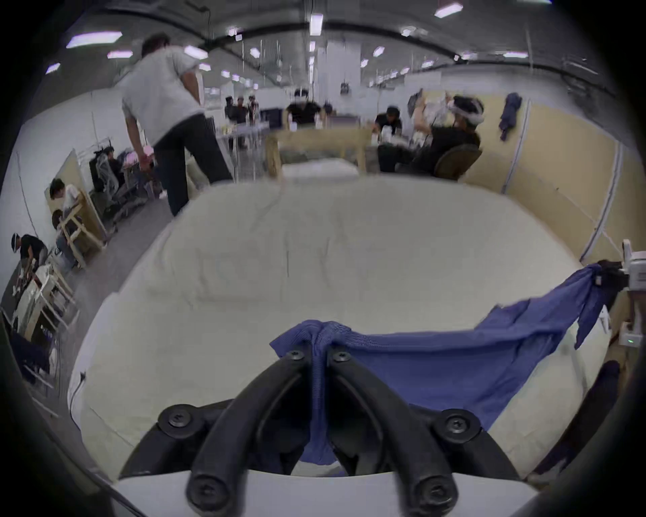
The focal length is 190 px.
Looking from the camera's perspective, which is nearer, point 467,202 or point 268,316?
point 268,316

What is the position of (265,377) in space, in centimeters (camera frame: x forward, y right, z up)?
(7.3, -2.6, -5.3)

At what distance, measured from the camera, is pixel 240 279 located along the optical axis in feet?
1.267

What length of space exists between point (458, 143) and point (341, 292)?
4.752 feet

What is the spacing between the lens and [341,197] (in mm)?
667

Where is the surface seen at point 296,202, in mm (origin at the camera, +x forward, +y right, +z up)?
(638, -93, 196)

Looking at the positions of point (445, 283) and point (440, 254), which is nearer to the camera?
point (445, 283)

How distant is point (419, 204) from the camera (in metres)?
0.647

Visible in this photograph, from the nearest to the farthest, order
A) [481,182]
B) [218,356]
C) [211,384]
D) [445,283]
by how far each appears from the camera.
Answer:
[211,384] < [218,356] < [445,283] < [481,182]

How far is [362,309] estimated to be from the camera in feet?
1.097

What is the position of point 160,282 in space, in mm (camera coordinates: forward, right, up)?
(368, -410, -57)

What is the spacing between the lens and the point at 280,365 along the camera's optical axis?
8.2cm

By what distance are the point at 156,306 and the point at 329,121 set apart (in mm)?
6218

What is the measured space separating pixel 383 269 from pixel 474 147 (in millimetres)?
1428

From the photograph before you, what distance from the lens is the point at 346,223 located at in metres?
0.535

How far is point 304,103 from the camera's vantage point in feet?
7.016

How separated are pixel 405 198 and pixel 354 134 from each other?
0.377 m

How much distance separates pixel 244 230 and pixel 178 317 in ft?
0.985

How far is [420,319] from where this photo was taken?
12.28 inches

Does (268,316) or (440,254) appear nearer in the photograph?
(268,316)

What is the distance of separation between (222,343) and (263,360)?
3.21 inches

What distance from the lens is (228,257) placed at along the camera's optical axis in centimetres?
43.5

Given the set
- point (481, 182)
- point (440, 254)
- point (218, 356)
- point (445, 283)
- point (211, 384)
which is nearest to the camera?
point (211, 384)
